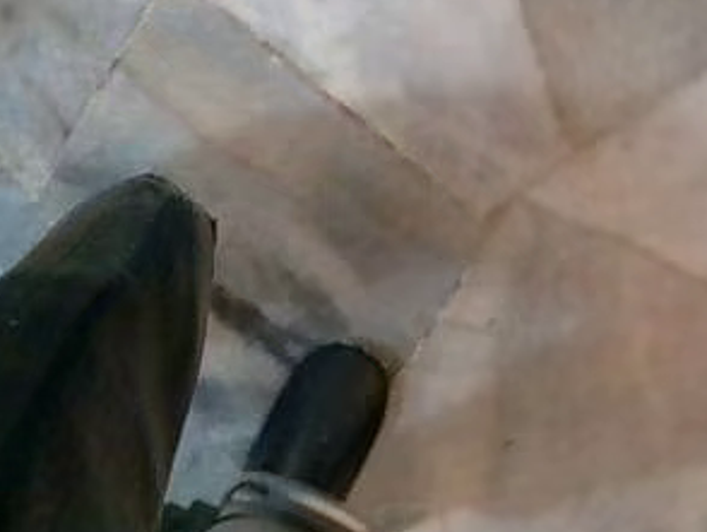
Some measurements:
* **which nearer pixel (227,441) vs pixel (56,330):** pixel (56,330)
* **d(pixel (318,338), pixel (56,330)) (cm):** 58.8
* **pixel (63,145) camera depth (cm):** 66.1
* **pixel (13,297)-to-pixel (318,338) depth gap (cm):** 58.1
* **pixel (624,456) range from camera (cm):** 65.1
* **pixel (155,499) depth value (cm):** 8.8
